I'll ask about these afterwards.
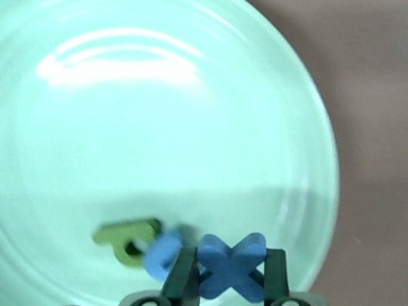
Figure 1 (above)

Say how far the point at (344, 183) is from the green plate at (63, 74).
14.8 centimeters.
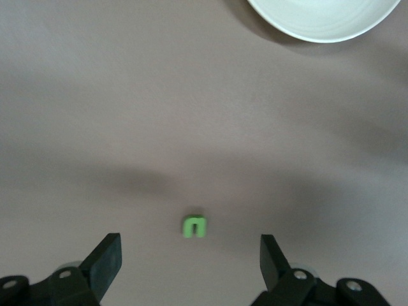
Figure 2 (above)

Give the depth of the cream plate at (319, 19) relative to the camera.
24.7 centimeters.
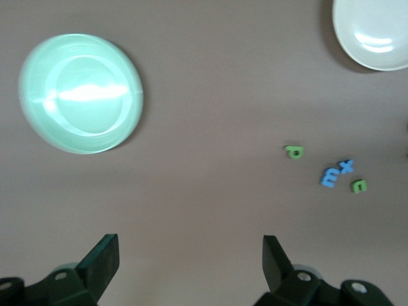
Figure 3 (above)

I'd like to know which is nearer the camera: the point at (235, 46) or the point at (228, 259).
The point at (235, 46).
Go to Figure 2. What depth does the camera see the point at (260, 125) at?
27.0 centimeters.
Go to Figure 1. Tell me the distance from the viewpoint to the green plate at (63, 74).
21.9 centimeters.
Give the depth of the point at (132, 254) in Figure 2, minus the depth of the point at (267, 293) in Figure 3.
18.7 centimeters.
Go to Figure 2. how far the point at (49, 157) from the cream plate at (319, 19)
30.1 centimeters.
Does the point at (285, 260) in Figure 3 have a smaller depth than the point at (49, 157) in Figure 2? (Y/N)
Y.
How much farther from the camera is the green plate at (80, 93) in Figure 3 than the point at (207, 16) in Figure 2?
20.2 centimeters.
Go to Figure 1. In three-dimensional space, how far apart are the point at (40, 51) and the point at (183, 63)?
6.9 centimeters.
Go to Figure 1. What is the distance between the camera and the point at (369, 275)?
22.2 centimeters.
